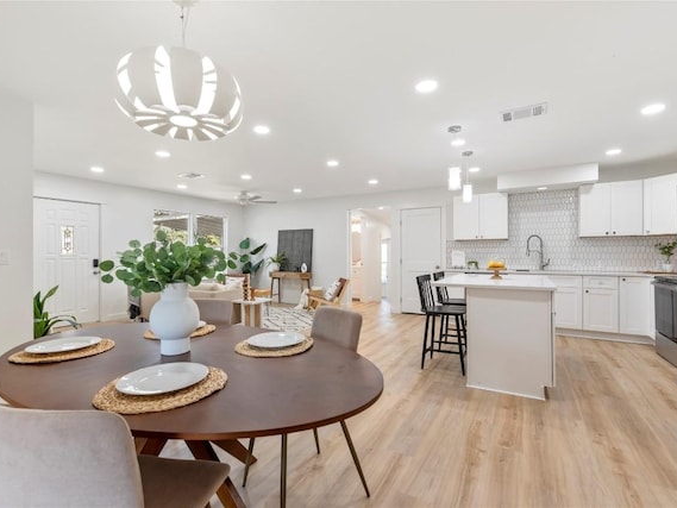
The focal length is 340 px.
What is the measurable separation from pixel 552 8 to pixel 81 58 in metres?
2.82

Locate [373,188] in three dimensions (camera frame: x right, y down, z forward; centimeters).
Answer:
(66, -128, 670)

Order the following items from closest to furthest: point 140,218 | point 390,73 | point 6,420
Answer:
point 6,420 < point 390,73 < point 140,218

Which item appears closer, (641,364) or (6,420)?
(6,420)

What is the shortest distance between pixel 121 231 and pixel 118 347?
218 inches

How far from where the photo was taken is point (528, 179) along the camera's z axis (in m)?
5.21

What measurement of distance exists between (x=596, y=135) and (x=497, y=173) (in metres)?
1.71

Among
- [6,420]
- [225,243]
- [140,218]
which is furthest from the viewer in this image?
[225,243]

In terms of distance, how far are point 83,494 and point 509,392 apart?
3.07 metres

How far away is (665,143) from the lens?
159 inches

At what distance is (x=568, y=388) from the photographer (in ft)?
10.1

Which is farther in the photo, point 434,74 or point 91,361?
point 434,74

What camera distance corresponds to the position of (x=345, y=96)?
2754 millimetres

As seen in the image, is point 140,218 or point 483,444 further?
point 140,218

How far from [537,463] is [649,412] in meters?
1.35

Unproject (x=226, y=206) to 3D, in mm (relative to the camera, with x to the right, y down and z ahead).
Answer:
(-2807, -1186, 8374)

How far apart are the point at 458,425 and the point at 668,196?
4434 mm

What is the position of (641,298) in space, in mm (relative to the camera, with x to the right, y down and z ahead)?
(3865, 564, 4493)

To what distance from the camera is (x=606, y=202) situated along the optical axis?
4.97m

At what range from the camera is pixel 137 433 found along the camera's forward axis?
2.74 feet

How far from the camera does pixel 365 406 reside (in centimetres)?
102

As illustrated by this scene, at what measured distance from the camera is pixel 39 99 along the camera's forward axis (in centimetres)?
268

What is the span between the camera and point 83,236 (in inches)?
223
